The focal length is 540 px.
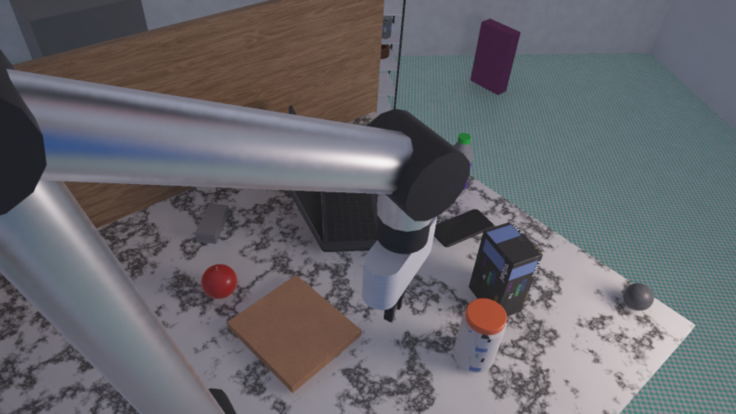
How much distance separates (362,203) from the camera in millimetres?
1302

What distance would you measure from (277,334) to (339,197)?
41.6 cm

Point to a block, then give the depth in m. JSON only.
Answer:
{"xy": [212, 223], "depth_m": 1.206}

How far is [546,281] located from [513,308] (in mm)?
135

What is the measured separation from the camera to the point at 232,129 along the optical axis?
1.319 ft

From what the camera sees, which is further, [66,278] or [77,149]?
[66,278]

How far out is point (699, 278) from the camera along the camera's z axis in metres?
2.265

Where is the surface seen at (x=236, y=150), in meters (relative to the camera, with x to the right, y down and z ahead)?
(-0.098, -0.042, 0.405)

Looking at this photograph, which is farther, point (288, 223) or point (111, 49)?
point (288, 223)

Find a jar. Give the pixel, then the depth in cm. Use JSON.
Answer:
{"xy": [480, 335], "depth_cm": 91.4}

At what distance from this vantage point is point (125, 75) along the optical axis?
106.8 centimetres

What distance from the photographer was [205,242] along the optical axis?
1199 millimetres

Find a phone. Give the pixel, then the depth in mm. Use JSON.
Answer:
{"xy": [462, 227], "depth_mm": 1262}

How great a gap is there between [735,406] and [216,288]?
5.945ft

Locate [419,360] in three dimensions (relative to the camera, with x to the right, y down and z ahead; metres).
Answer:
(0.095, 0.285, 1.004)

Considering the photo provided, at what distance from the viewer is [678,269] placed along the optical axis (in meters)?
2.302

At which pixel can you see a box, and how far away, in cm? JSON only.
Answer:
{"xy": [294, 332], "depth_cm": 101.2}

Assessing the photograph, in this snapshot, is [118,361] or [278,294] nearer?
[118,361]

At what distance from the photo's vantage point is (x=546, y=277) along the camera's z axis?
46.11 inches

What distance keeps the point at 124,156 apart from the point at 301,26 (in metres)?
1.015

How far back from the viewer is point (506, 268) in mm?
988
